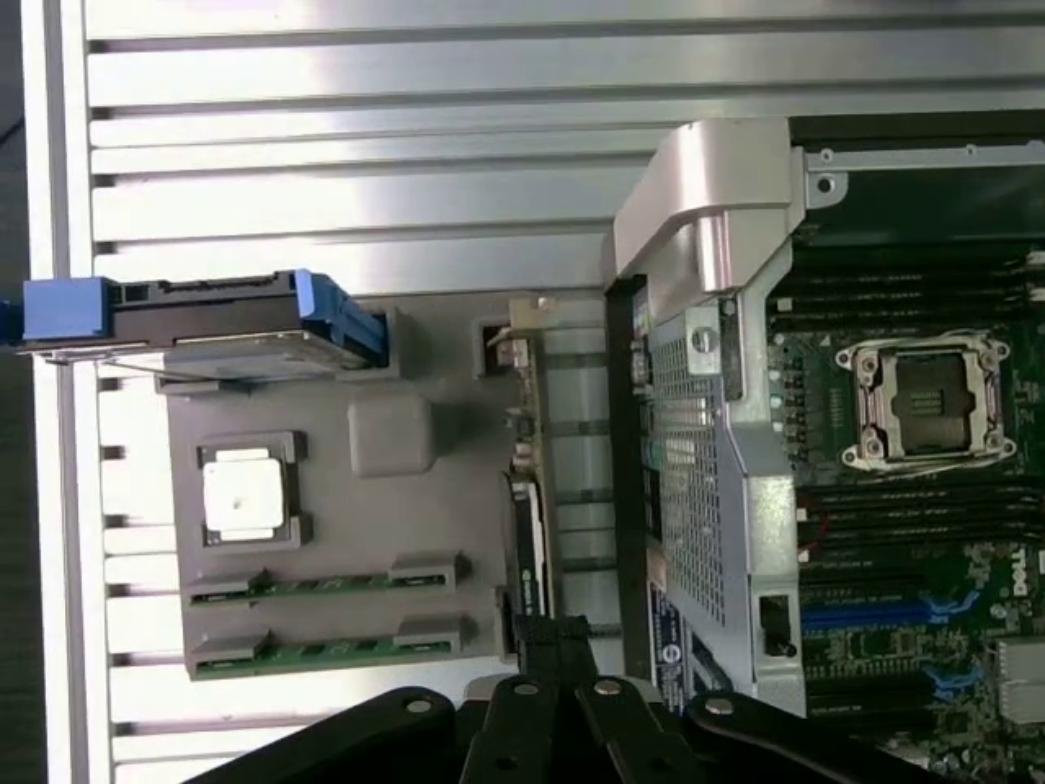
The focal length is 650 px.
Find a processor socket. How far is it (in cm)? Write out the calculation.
Position in the image: (926, 391)
Opposite edges: (857, 408), (999, 398)
Span in pixels = sqrt((999 - 857)^2 + (408 - 398)^2) = 142 px
Real span: about 8.3 cm
Depth = focal length * real span / span in pixels = 650 * 8.3 / 142 = 38.0 cm
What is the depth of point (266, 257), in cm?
37.6
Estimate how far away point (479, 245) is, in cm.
37.8
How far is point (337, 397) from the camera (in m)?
0.366
